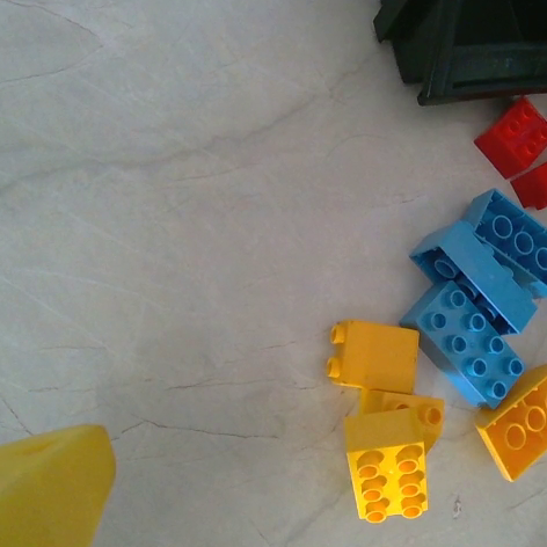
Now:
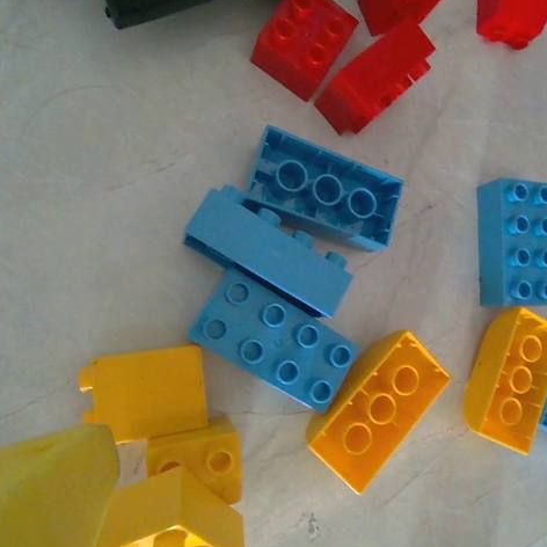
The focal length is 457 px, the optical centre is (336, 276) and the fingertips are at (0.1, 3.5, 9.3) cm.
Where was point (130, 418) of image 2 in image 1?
[365, 370]
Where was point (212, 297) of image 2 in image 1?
[437, 298]
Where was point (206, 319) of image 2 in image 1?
[433, 312]
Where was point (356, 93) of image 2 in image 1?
out of view
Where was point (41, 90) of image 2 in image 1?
[343, 131]
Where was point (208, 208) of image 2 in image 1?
[454, 231]
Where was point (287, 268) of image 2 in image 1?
[497, 288]
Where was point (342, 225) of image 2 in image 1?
[529, 271]
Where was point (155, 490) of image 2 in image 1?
[395, 418]
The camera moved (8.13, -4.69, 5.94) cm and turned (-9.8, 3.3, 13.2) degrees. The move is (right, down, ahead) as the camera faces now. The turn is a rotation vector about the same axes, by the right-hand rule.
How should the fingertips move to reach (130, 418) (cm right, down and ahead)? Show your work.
Match in image 1: (365, 370)
Lens distortion: small
Corrected for the turn = (365, 370) rotated by (9.8, -3.3, -13.2) degrees = (350, 285)
Shift in x = 350 − 130 = 220 px
Pixels from centre = 350 − 336 = 14 px
Depth = (focal length × move right − pixels from centre × move ahead) ÷ shift = (457 × 8.13 − 14 × 5.94) ÷ 220 = (3715.41 − 83.16) ÷ 220 = 3632.25 ÷ 220 = 16.5 cm
Right of the camera = (x − centre x) × depth ÷ focal length = (130 − 336) × 16.5 ÷ 457 = -7.4 cm
Down from the camera = (y − centre y) × depth ÷ focal length = (418 − 276) × 16.5 ÷ 457 = 5.1 cm
From the fingertips = (right, down, depth) − fingertips = (-7.4, 5.1, 16.5) − (0.1, 3.5, 9.3) = (-7.5, 1.6, 7.2) cm
Is that point where the fingertips would close? no
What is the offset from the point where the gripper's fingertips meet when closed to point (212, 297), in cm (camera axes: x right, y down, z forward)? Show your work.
Match in image 1: (437, 298)
Lens distortion: small
Corrected for the turn = (437, 298) rotated by (9.8, -3.3, -13.2) degrees = (404, 200)
Shift in x = 404 − 212 = 192 px
Pixels from centre = 404 − 336 = 68 px
Depth = (focal length × move right − pixels from centre × move ahead) ÷ shift = (457 × 8.13 − 68 × 5.94) ÷ 192 = (3715.41 − 403.92) ÷ 192 = 3311.49 ÷ 192 = 17.2 cm
Right of the camera = (x − centre x) × depth ÷ focal length = (212 − 336) × 17.2 ÷ 457 = -4.7 cm
Down from the camera = (y − centre y) × depth ÷ focal length = (297 − 276) × 17.2 ÷ 457 = 0.8 cm
From the fingertips = (right, down, depth) − fingertips = (-4.7, 0.8, 17.2) − (0.1, 3.5, 9.3) = (-4.8, -2.7, 7.9) cm
Is that point where the fingertips would close? no
